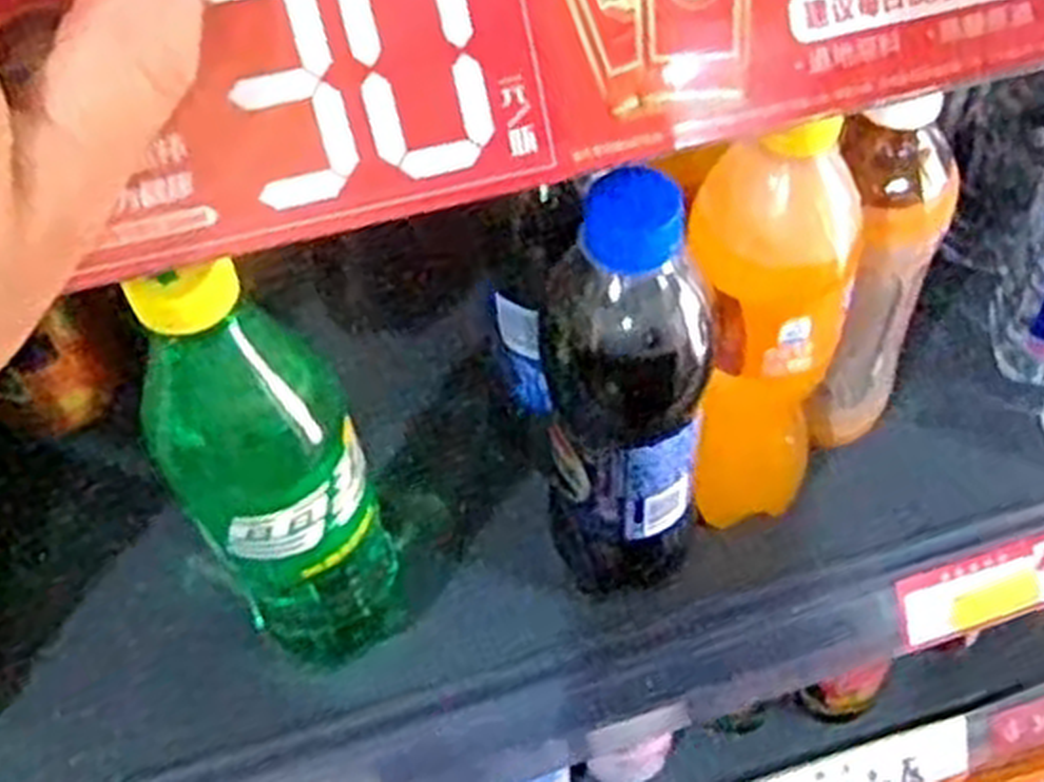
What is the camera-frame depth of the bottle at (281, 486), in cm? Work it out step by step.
Edges: (190, 265), (333, 663)
Physical size across the view: about 14.1 cm
Size in pixels = sqrt((333 - 190)^2 + (663 - 265)^2) = 423 px
Focal length: about 1200 px
Distance from the camera = focal length * physical size / size in pixels = 1200 * 14.1 / 423 = 40.0 cm
